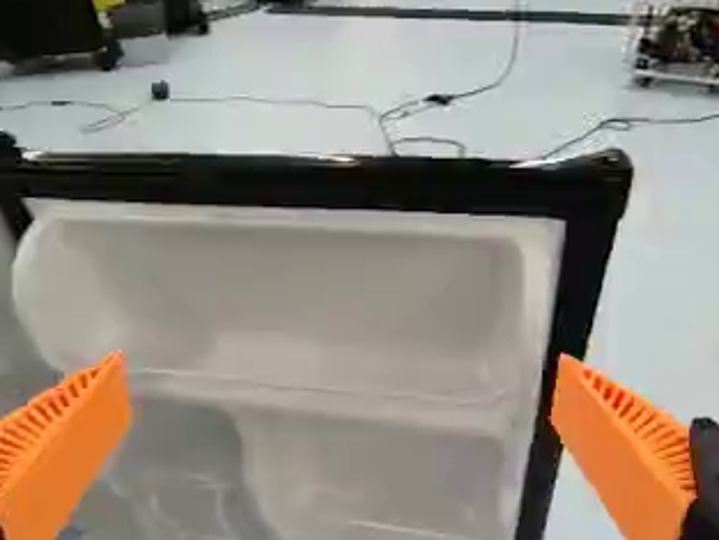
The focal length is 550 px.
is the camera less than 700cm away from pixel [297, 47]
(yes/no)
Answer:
Yes.
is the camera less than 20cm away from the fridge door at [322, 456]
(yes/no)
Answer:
No.
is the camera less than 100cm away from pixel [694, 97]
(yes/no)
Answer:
No.
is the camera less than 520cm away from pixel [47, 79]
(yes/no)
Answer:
Yes.
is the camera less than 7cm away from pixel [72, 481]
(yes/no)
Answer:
No.
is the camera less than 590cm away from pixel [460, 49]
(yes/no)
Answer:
Yes.
